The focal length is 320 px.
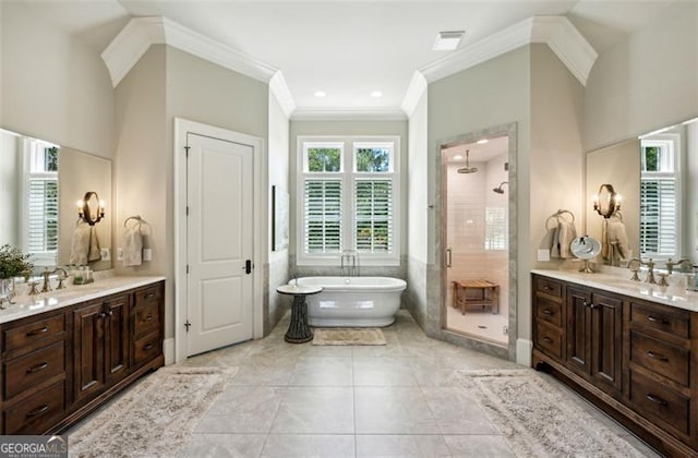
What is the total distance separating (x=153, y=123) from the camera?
129 inches

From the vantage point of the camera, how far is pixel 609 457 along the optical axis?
6.50ft

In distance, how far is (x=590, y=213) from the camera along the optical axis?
10.7 ft

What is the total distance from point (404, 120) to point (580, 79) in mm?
2600

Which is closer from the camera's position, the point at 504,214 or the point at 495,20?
the point at 495,20

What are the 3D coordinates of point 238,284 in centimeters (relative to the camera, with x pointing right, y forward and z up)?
(-132, 382, -66)

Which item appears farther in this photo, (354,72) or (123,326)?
(354,72)

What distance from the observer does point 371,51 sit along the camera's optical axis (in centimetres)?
365

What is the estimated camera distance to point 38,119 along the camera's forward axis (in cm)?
258

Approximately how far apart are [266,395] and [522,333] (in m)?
2.59

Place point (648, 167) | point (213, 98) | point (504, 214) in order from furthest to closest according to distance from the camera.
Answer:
point (504, 214), point (213, 98), point (648, 167)

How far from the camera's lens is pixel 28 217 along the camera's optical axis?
249cm

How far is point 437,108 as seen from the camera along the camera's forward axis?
4.05 m

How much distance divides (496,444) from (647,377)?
1080mm

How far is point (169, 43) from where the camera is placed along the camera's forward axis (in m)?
3.27

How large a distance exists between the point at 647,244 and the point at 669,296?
90 centimetres

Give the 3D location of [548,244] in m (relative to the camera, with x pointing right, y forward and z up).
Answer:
(2.03, 3.27, -0.16)

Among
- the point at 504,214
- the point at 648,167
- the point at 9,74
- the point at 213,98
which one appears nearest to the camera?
the point at 9,74

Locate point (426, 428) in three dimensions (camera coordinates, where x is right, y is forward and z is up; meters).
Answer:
(0.56, 2.28, -1.42)

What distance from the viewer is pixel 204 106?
3.55 metres

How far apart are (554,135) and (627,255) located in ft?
4.34

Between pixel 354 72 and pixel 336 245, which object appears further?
pixel 336 245

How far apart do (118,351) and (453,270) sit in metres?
4.66
